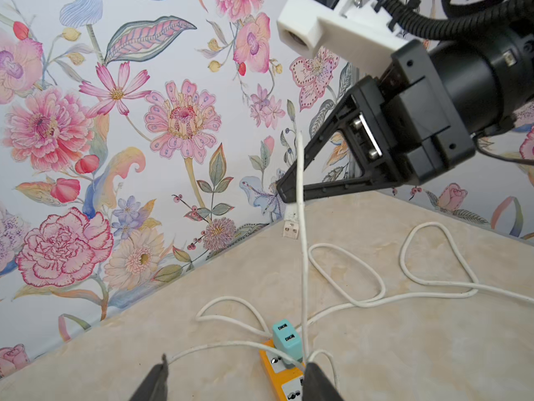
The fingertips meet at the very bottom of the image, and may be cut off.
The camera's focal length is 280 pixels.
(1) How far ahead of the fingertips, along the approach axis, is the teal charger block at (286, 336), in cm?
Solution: 20 cm.
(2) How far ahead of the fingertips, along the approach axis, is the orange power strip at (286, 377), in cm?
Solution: 18 cm.
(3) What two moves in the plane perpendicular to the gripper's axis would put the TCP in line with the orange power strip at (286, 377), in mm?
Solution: 65 mm right, then 249 mm down.
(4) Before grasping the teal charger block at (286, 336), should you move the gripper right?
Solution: Yes.
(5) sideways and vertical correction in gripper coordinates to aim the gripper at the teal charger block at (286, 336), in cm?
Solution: 7 cm right, then 20 cm down.
